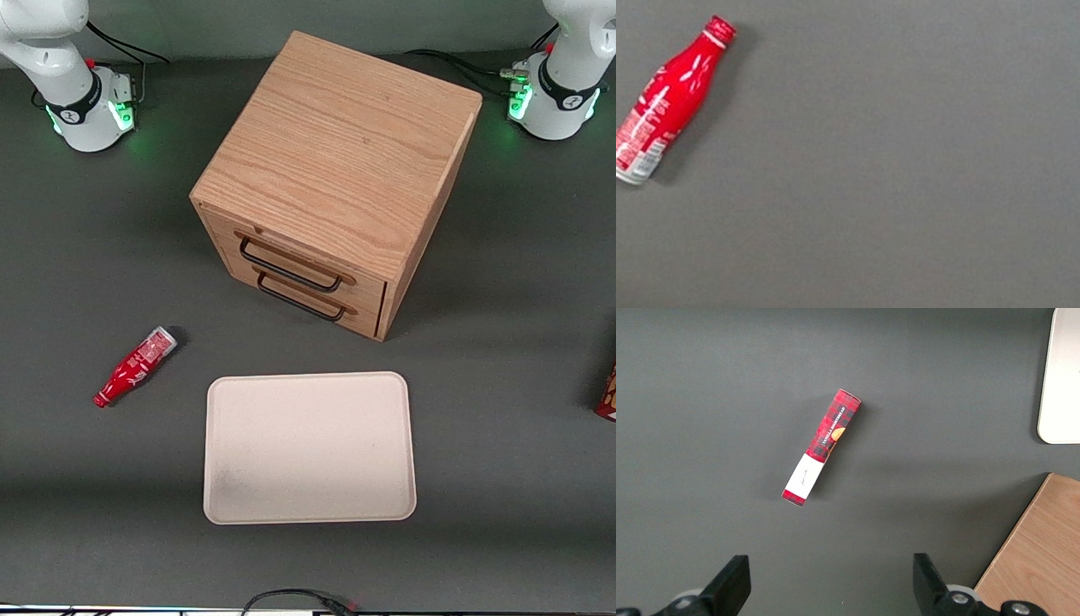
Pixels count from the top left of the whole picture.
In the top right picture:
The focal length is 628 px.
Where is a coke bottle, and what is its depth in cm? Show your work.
Location: (667, 106)
Opposite edges: (616, 176), (727, 22)
Size in the image = √((727 − 616)² + (176 − 22)²) = 190 px
Real size ≈ 19.1 cm
Depth = focal length × real size / size in the image = 628 × 19.1 / 190 = 63.1 cm
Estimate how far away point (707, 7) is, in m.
0.641
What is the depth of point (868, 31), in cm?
64.5
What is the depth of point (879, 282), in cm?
68.4
